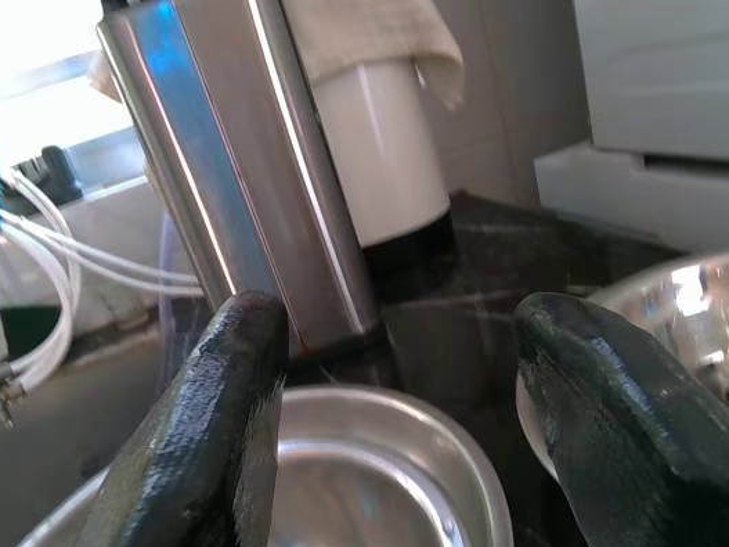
What is the true 3D distance from the small steel bowl at 368,522 to the surface at 201,417?
=> 14.4 centimetres.
Check which of the surface at 392,518 and the surface at 287,121 is farther from the camera.
=> The surface at 287,121.
In the actual world, the surface at 392,518 is how far from the surface at 87,495?
=> 13.6 centimetres.
Distance to the surface at 244,306 exceeds distance to the surface at 201,417 by how much?
=> 2.9 centimetres.
What depth does the camera see the small steel bowl at 368,522 at?
=> 18.7 centimetres.
whats closer to the camera the surface at 654,539 or the surface at 87,495
=> The surface at 654,539.
Can you tell how far the surface at 661,378 is from the camera?
=> 6.8 centimetres.
Please compute the straight-line distance between the surface at 244,306 and the surface at 654,539.
=> 6.4 centimetres.
